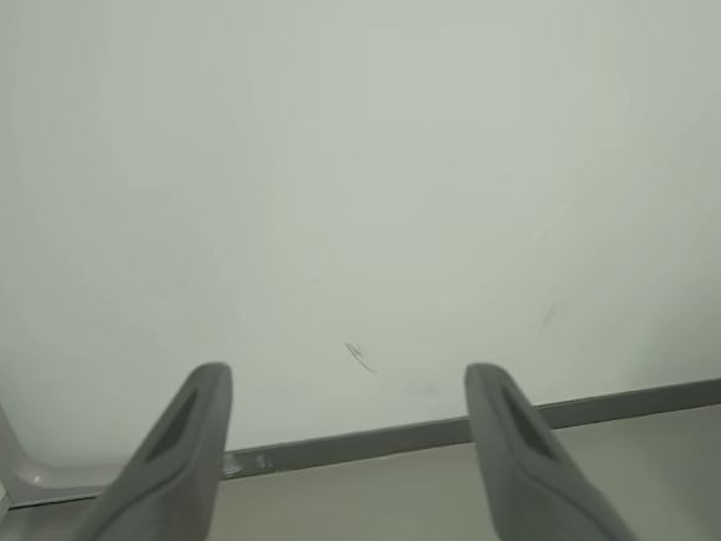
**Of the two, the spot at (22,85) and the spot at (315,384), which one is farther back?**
spot at (315,384)

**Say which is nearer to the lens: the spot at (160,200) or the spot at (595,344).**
spot at (160,200)

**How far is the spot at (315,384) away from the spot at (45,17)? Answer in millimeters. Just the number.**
507

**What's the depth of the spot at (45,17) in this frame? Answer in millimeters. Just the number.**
572

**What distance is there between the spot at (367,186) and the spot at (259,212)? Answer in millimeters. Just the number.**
126

